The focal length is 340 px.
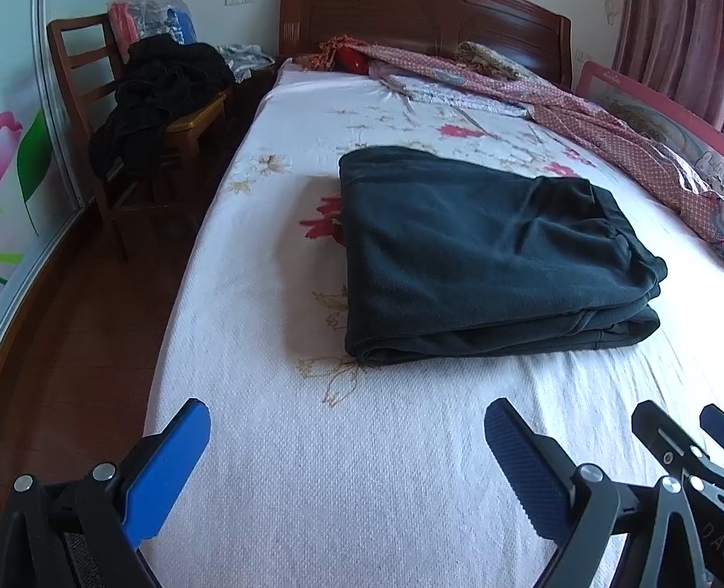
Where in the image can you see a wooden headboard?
(422,16)

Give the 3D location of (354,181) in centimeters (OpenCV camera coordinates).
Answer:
(-0.6, -10.0, 28.8)

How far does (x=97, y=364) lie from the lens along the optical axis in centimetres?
70.0

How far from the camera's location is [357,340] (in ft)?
0.628

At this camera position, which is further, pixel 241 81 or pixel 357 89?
pixel 241 81

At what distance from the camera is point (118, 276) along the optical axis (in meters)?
0.936

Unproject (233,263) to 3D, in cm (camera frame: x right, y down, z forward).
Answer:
(-10.4, -2.6, 25.9)

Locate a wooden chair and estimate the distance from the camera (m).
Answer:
(198,117), 0.723 m

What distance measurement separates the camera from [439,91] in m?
0.916

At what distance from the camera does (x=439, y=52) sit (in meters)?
1.493

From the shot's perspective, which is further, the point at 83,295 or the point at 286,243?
the point at 83,295

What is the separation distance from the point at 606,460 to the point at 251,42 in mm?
2028

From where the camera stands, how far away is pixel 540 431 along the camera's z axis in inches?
7.05

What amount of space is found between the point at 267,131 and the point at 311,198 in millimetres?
266

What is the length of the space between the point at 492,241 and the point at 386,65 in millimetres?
1199

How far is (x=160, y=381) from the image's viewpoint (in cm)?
17.8

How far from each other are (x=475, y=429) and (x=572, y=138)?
105.2cm

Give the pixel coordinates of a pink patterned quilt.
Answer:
[619,125]

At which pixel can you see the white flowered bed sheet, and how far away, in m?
[346, 490], 0.148 m

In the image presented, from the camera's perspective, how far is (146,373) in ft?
2.350

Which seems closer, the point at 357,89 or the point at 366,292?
the point at 366,292
